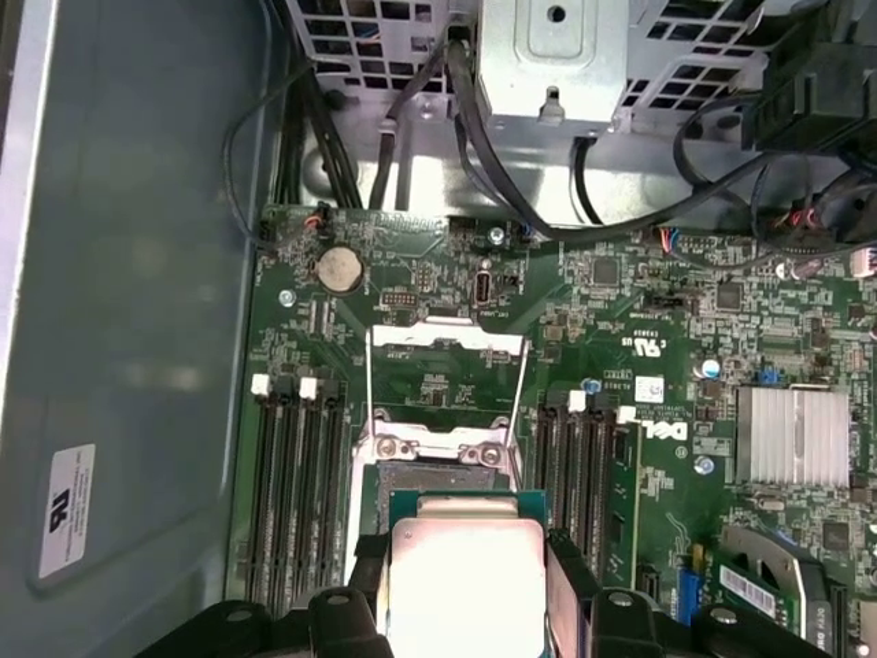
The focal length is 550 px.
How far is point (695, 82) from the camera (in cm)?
24.1
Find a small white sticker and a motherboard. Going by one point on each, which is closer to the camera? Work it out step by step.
Small white sticker: pixel (65, 528), depth ~ 13.4 cm
Motherboard: pixel (683, 403), depth ~ 24.8 cm
Depths: 13.4 < 24.8
Closer to the camera: small white sticker
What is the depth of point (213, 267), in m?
0.211
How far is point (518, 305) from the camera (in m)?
0.251
